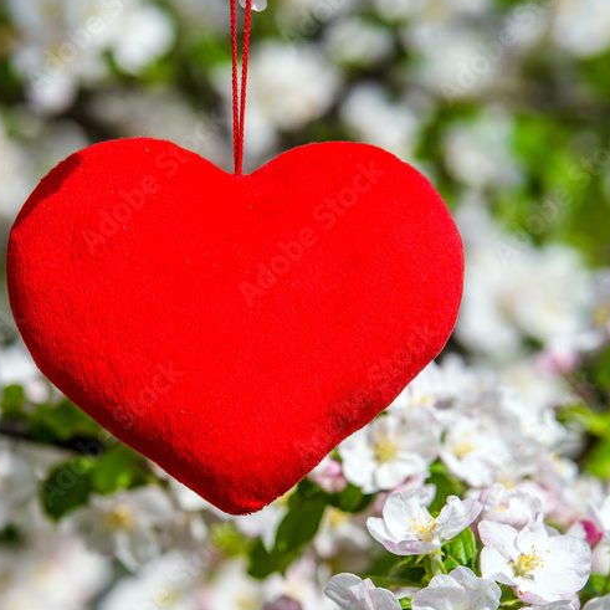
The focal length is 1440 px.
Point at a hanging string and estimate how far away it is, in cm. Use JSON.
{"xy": [234, 40], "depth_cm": 49.2}
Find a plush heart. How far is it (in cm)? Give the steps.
Pixel: (235, 303)
Edges: (11, 300), (459, 303)
Size in the image = √((459 − 11)² + (303 − 300)²) = 448 px
True size ≈ 14.7 cm
Distance = focal length × true size / size in the image = 1440 × 14.7 / 448 = 47.2 cm
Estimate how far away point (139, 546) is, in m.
0.653
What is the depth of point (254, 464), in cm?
46.9
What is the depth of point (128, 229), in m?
0.479
